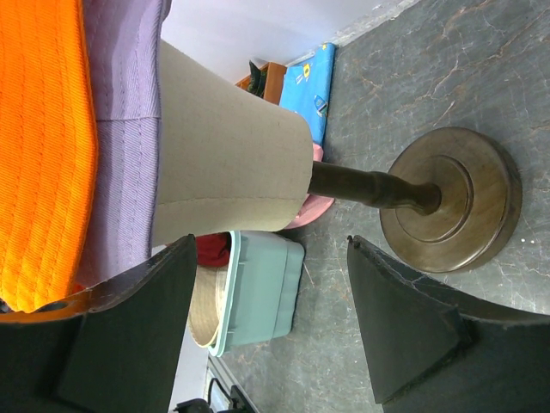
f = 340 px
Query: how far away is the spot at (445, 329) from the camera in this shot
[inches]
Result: 2.5 inches
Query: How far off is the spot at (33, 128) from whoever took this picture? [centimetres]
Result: 11.1 centimetres
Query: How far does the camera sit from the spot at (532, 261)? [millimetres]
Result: 283 millimetres
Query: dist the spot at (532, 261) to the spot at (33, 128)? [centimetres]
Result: 35.3 centimetres
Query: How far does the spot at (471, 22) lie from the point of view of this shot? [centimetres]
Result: 35.9 centimetres
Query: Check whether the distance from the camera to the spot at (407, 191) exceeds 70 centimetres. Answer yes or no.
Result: No
